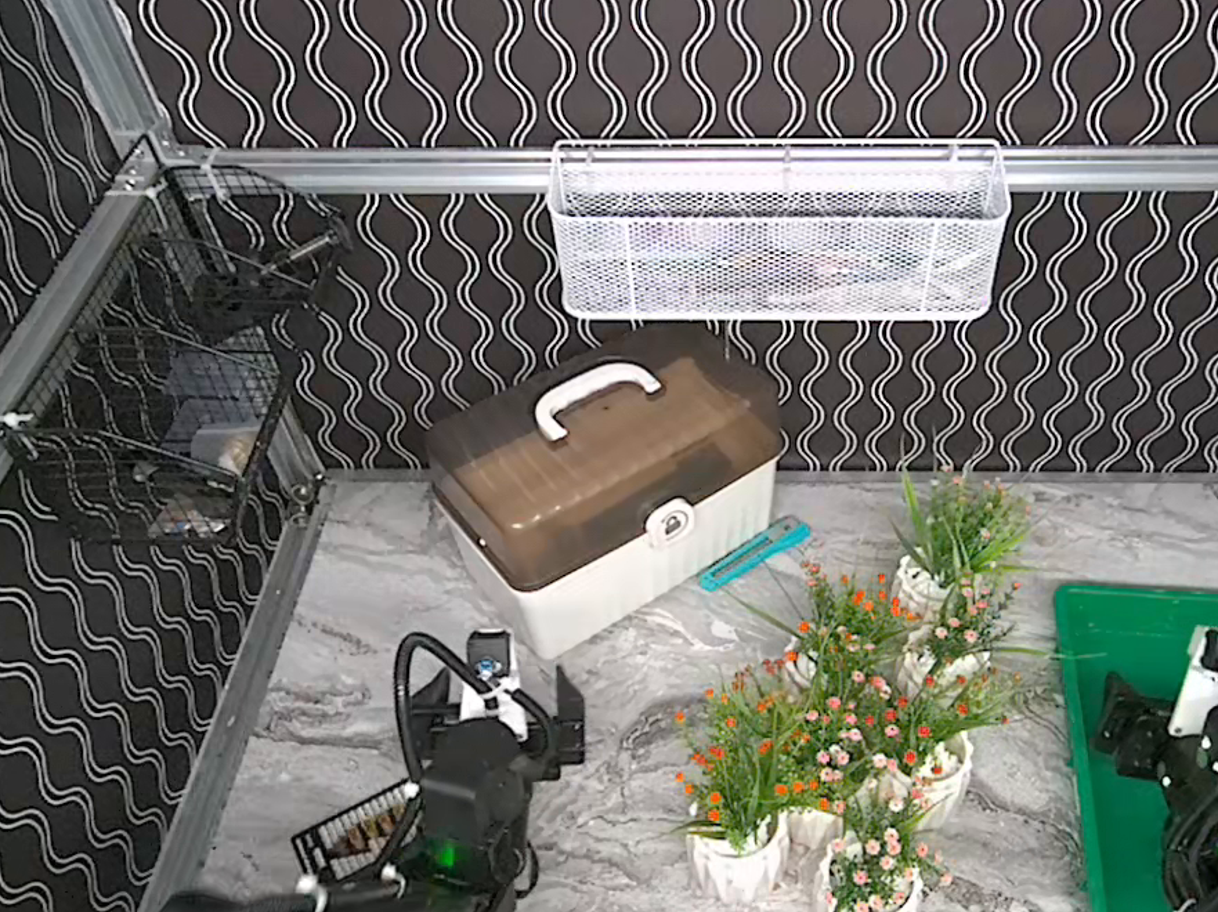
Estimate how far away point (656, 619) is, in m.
1.093
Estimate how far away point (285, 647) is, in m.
1.078
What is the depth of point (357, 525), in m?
1.179
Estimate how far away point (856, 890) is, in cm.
77.7
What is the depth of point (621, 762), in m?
0.991
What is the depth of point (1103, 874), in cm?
85.9
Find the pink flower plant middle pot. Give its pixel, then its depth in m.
(973, 618), 0.924 m
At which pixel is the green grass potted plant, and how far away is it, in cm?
(965, 524), 102.0 cm
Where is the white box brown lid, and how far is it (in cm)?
(570, 495), 92.2 cm
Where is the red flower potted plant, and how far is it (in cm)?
(853, 621), 91.5 cm
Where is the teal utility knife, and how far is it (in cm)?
(784, 536), 115.4 cm
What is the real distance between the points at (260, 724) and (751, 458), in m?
0.560
